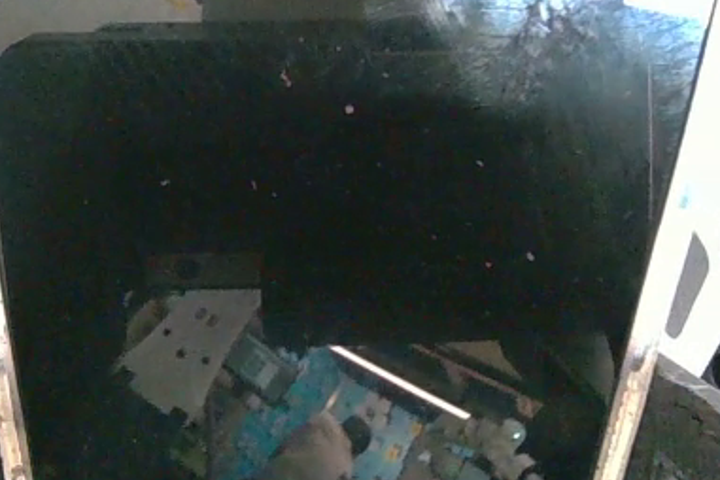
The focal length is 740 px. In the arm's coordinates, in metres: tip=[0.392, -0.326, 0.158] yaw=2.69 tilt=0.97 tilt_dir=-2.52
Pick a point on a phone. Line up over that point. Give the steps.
Phone: pixel (344, 250)
Going straight down, the gripper lands at: (314, 392)
Offset right in the picture ≈ -0.009 m (measured in the arm's xy plane; from this camera angle, the point appears right of the landing spot)
Offset up in the picture ≈ 0.014 m
Picture right, in the arm's axes = (cos(yaw), sin(yaw)) = (cos(2.69), sin(2.69)) = (-0.900, 0.436)
Picture up, in the arm's axes = (-sin(yaw), cos(yaw)) = (-0.436, -0.900)
Move = offset right × picture right + offset up × picture up = -0.009 × (-0.900, 0.436) + 0.014 × (-0.436, -0.900) = (0.002, -0.017) m
Target = tip + move = (0.392, -0.326) + (0.002, -0.017) = (0.394, -0.343) m
Length of the move = √(0.002² + (-0.017)²) = 0.017 m
Already lined up (within 0.02 m)? 0.017 < 0.02, so yes
